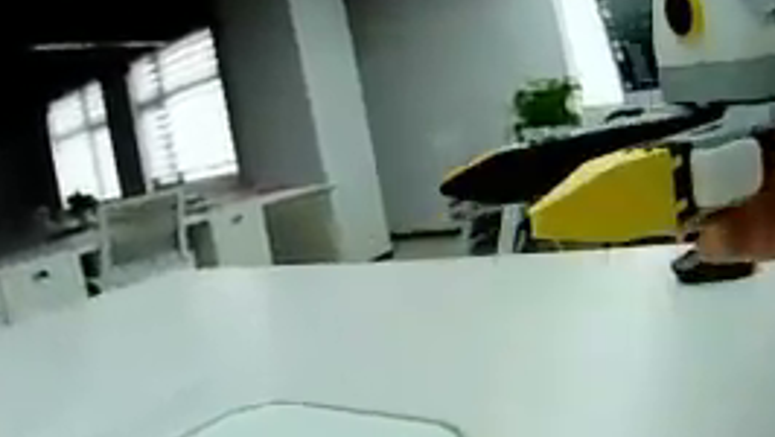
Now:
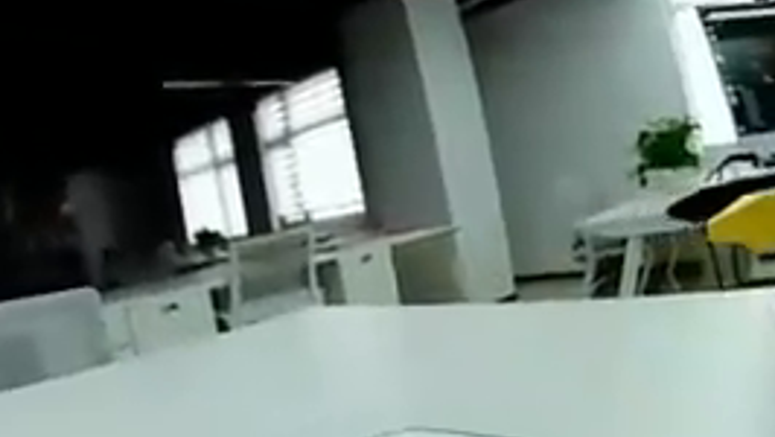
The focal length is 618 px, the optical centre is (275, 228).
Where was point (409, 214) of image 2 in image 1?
[282, 173]
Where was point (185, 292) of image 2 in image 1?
[55, 259]
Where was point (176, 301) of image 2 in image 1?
[46, 268]
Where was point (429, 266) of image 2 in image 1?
[303, 225]
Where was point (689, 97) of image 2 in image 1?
[569, 59]
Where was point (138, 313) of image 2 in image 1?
[9, 281]
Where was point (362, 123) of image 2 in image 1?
[236, 84]
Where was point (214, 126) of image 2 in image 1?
[87, 89]
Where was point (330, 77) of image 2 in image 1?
[204, 37]
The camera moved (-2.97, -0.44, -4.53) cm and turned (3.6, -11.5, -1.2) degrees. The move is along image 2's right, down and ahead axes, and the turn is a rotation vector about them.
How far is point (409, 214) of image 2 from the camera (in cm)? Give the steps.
Match in image 1: (282, 173)
Lens distortion: small
Without the rotation = (282, 173) rotated by (-3.6, 11.5, 1.2) degrees = (409, 213)
Disparity in y = 213 − 214 = -1 px, too small to triangulate
Depth ≈ 458.5 cm
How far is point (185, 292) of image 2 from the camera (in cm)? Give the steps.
Match in image 1: (55, 259)
Lens distortion: too large to triangulate
Depth ≈ 265.1 cm
